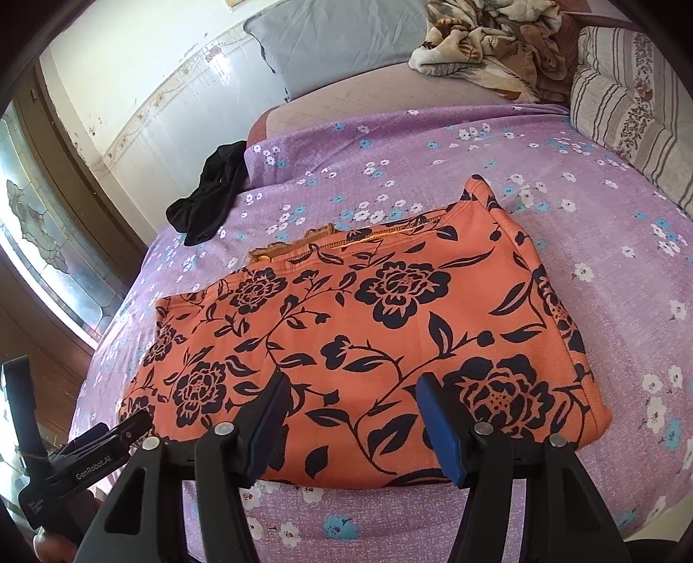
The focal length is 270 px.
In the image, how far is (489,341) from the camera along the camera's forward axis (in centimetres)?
14.7

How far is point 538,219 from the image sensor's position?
23.6 centimetres

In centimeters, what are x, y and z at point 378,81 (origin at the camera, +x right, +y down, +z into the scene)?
(6.7, -54.1, 47.2)

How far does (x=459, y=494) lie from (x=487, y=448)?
0.092 m

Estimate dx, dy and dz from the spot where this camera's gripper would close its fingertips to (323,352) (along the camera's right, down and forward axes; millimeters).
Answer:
(-22, 0, 75)

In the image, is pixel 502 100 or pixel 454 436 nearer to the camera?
pixel 454 436

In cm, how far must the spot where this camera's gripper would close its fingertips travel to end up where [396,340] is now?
6.6

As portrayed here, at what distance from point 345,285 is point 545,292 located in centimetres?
17.0

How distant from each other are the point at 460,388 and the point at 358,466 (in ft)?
0.236

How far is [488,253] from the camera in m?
0.191

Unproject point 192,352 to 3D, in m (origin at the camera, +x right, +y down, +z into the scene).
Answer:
(-0.172, 0.051, 0.250)

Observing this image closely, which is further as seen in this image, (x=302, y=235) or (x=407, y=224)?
(x=302, y=235)

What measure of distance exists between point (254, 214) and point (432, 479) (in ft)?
1.878

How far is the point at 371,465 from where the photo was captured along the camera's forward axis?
0.126 m

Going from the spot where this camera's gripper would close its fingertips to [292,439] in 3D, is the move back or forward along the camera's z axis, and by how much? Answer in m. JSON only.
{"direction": "forward", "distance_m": 0.021}

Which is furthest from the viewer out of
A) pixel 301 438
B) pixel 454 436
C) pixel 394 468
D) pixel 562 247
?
pixel 562 247

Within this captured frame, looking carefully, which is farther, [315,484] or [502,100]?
[502,100]

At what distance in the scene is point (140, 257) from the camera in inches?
40.25

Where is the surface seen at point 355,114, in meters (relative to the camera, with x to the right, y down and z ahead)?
(0.010, -0.430, 0.492)

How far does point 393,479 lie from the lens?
4.71 inches

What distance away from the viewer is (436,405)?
0.090m

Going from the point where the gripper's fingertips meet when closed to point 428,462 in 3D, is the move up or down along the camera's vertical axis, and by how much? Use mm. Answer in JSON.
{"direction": "down", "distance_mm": 45}

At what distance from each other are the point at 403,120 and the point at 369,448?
592 millimetres

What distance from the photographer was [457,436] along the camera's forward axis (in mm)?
71

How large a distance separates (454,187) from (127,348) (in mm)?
675

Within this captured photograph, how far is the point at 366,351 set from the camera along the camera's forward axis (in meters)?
0.190

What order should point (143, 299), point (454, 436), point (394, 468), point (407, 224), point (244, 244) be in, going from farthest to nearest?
point (143, 299) → point (244, 244) → point (407, 224) → point (394, 468) → point (454, 436)
